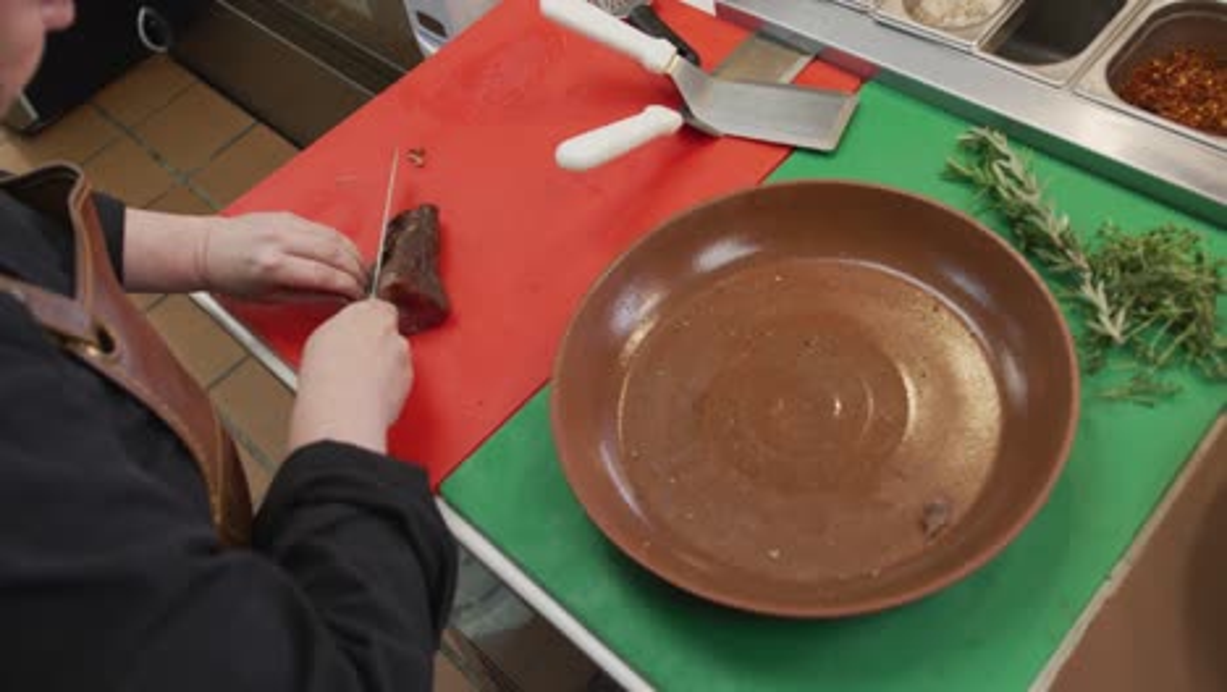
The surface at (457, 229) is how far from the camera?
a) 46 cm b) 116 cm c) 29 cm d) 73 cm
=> b) 116 cm
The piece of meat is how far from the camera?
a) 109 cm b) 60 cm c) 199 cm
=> a) 109 cm
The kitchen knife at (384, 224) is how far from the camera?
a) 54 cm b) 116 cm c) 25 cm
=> b) 116 cm
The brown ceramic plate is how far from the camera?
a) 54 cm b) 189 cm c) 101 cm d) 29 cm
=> c) 101 cm
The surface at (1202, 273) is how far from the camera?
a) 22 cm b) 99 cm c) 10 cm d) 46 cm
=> b) 99 cm
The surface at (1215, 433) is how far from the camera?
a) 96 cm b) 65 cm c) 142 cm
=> a) 96 cm
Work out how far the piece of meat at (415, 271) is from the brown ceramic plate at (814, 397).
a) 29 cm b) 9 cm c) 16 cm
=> a) 29 cm
